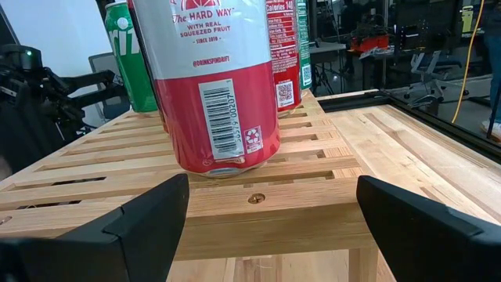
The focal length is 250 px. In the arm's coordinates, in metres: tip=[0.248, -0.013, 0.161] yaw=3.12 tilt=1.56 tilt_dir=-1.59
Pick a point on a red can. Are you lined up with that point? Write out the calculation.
Red can: at (291, 93)
Spot straight below the gripper: (281, 201)
Gap right in the picture ≈ 0.024 m
Gap up in the picture ≈ 0.140 m
Picture right, in the arm's axes = (cos(yaw), sin(yaw)) = (cos(3.12), sin(3.12)) = (-1.000, 0.022)
Picture up, in the arm's axes = (-sin(yaw), cos(yaw)) = (-0.022, -1.000)
Move = gap right × picture right + gap up × picture up = 0.024 × (-1.000, 0.022) + 0.140 × (-0.022, -1.000) = (-0.027, -0.139) m
Target = tip + move = (0.248, -0.013) + (-0.027, -0.139) = (0.221, -0.152) m
Length of the move = √((-0.027)² + (-0.139)²) = 0.142 m
Lined up (within 0.02 m)? 0.142 ≥ 0.02, so no
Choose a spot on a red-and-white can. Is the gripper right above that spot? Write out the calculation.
Red-and-white can: at (202, 36)
Spot straight below the gripper: (281, 201)
Gap right in the picture ≈ -0.026 m
Gap up in the picture ≈ 0.026 m
Picture right, in the arm's axes = (cos(yaw), sin(yaw)) = (cos(3.12), sin(3.12)) = (-1.000, 0.022)
Picture up, in the arm's axes = (-sin(yaw), cos(yaw)) = (-0.022, -1.000)
Move = gap right × picture right + gap up × picture up = -0.026 × (-1.000, 0.022) + 0.026 × (-0.022, -1.000) = (0.025, -0.027) m
Target = tip + move = (0.248, -0.013) + (0.025, -0.027) = (0.273, -0.040) m
Length of the move = √(0.025² + (-0.027)²) = 0.037 m
Lined up (within 0.02 m)? 0.037 ≥ 0.02, so no
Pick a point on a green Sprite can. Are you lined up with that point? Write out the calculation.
Green Sprite can: at (120, 30)
Spot straight below the gripper: (281, 201)
Gap right in the picture ≈ -0.141 m
Gap up in the picture ≈ 0.189 m
Picture right, in the arm's axes = (cos(yaw), sin(yaw)) = (cos(3.12), sin(3.12)) = (-1.000, 0.022)
Picture up, in the arm's axes = (-sin(yaw), cos(yaw)) = (-0.022, -1.000)
Move = gap right × picture right + gap up × picture up = -0.141 × (-1.000, 0.022) + 0.189 × (-0.022, -1.000) = (0.137, -0.192) m
Target = tip + move = (0.248, -0.013) + (0.137, -0.192) = (0.385, -0.205) m
Length of the move = √(0.137² + (-0.192)²) = 0.236 m
Lined up (within 0.02 m)? 0.236 ≥ 0.02, so no
